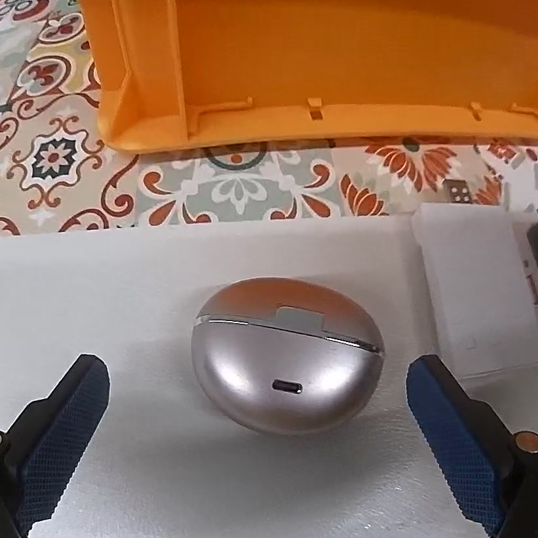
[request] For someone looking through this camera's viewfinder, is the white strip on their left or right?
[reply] left
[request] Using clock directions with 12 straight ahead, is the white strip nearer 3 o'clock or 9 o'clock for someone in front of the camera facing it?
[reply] 3 o'clock
